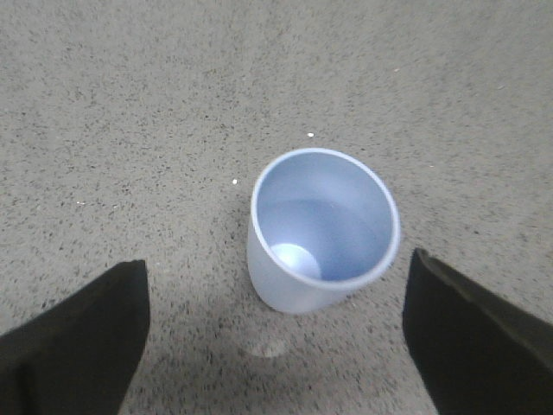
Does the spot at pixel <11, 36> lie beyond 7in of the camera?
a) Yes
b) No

a

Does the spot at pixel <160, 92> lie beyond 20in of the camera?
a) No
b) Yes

a

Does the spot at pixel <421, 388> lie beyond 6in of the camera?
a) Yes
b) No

a

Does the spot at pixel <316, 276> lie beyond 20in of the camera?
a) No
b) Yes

a

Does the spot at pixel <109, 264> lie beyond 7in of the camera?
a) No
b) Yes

b

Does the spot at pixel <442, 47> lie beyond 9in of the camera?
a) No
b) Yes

b

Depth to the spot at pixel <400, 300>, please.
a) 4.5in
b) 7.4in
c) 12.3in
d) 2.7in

c

